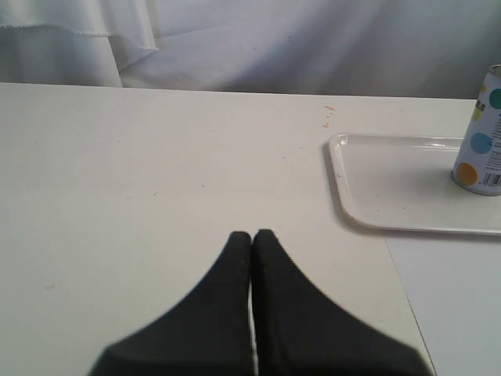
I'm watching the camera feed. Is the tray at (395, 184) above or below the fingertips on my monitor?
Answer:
Above
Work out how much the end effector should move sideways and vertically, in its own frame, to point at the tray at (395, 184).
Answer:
Right: 176 millimetres, then down: 109 millimetres
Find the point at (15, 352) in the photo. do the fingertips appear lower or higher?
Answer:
Higher
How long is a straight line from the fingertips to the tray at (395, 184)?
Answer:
393 millimetres
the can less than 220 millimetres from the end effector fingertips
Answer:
No
